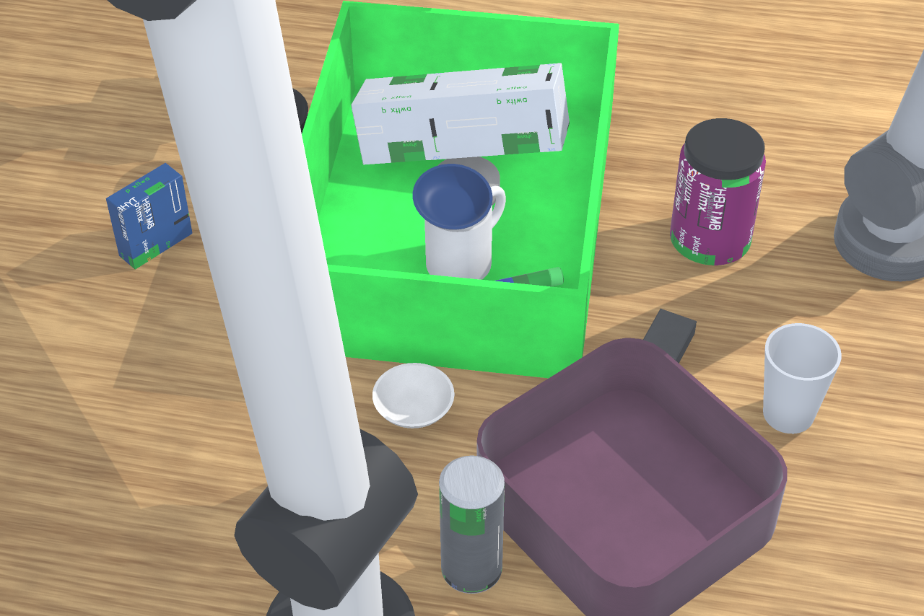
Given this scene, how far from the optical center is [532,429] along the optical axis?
1.490 m

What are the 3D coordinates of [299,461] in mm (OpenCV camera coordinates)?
(-112, 106, 1117)

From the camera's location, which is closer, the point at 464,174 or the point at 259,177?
the point at 259,177

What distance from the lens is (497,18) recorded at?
1.736 metres

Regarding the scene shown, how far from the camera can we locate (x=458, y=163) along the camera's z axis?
172.7 centimetres

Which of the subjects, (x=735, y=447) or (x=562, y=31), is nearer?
(x=735, y=447)

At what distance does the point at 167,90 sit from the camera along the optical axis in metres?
0.910

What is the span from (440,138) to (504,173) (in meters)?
0.091

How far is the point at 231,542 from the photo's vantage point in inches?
56.30

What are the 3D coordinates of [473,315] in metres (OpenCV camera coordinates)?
(0.011, 0.007, 1.503)

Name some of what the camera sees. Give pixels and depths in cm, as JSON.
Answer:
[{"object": "box", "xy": [149, 216], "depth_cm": 162.5}]

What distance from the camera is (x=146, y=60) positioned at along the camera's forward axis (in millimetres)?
1880

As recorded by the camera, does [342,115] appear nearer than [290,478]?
No

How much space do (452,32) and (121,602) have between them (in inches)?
28.41

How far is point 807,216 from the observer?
5.583 ft

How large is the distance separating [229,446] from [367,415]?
132 millimetres

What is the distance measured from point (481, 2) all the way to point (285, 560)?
957mm

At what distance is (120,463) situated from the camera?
1489 millimetres
